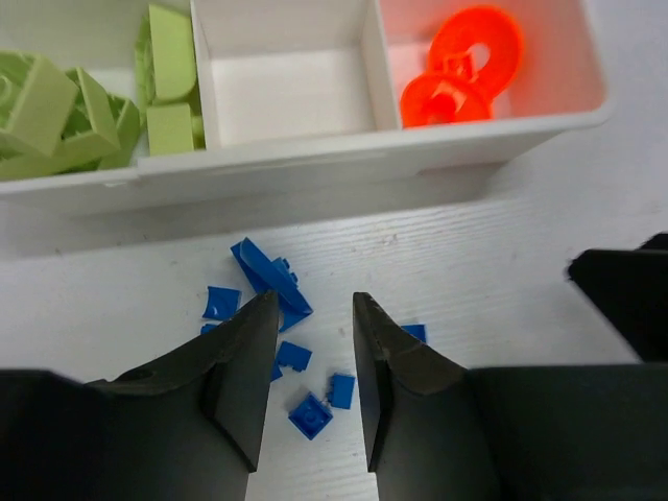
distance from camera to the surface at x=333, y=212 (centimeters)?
21.9
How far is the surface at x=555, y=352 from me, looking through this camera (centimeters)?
21.9
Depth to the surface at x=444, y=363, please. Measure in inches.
3.2
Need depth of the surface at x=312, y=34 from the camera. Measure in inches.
8.6
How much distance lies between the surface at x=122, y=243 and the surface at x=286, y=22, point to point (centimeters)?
14.0
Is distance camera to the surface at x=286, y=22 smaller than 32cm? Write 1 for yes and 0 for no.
1
